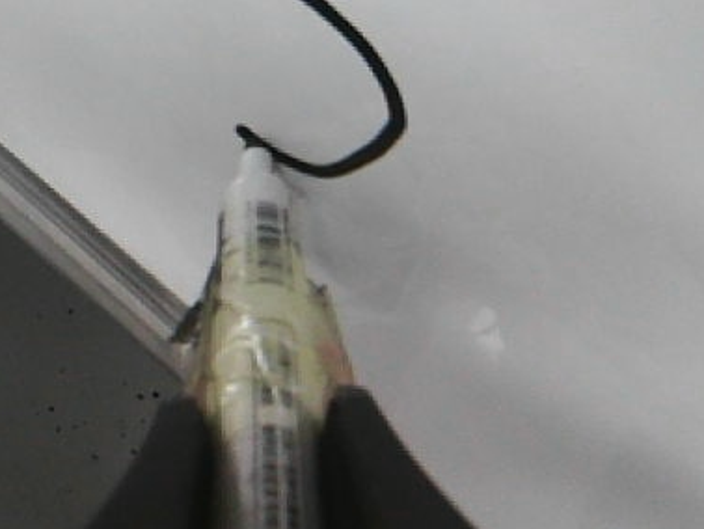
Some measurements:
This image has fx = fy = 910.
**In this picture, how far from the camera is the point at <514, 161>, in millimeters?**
around 154 millimeters

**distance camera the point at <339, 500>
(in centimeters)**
around 9.6 centimeters

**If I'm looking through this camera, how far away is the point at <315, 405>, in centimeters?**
around 11.6 centimeters

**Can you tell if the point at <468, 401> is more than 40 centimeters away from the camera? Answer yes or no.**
no

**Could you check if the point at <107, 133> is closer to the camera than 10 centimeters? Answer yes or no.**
no

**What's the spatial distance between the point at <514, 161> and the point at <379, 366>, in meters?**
around 0.059 meters

